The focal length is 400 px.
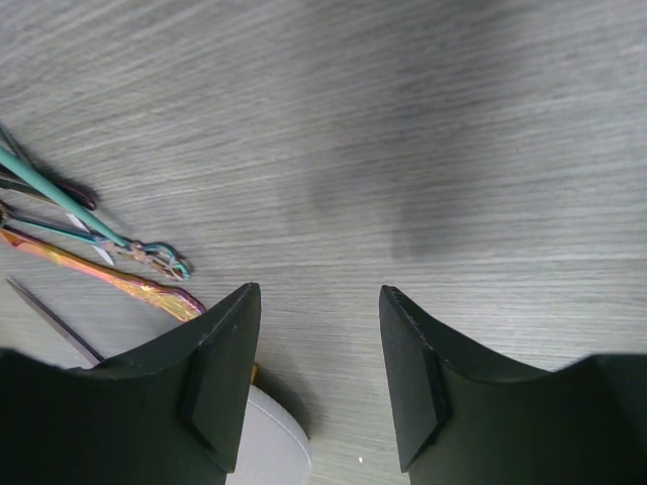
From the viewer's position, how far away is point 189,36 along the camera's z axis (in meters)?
0.13

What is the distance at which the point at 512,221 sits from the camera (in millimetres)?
133

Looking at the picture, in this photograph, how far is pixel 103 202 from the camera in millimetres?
207

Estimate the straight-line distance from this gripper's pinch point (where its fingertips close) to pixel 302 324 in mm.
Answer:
69

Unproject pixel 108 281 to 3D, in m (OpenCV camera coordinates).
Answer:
(-0.138, 0.025, 0.251)

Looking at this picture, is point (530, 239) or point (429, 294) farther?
point (429, 294)

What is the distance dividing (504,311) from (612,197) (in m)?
0.06

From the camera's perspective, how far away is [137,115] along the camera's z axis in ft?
0.53

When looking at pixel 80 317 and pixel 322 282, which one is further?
pixel 80 317

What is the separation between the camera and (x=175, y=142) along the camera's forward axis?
0.539 ft

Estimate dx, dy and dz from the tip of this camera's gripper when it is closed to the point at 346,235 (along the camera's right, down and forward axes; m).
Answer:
(0.011, -0.021, 0.014)

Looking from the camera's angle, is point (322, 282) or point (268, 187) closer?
point (268, 187)

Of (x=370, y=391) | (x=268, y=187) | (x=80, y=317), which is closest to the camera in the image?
(x=268, y=187)

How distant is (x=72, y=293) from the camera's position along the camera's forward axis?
292mm

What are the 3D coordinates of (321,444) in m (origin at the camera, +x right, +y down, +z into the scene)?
(-0.002, 0.154, 0.300)

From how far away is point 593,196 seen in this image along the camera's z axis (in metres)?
0.12

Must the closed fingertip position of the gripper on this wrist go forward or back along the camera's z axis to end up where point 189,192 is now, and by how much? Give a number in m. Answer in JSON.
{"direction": "forward", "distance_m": 0.030}

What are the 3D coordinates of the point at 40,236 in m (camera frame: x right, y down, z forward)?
(-0.185, -0.003, 0.255)

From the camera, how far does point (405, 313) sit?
0.11 meters

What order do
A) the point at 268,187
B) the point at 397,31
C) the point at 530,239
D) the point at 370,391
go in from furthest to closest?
the point at 370,391, the point at 268,187, the point at 530,239, the point at 397,31

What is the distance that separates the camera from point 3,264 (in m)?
0.30

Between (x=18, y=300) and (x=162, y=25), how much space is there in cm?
31.9

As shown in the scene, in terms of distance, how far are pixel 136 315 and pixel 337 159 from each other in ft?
0.68

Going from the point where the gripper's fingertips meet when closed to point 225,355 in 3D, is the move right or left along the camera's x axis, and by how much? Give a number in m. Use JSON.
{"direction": "left", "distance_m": 0.022}

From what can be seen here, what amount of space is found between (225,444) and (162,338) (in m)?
0.03

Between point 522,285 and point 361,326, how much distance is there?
78mm

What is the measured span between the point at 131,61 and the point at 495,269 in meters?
0.16
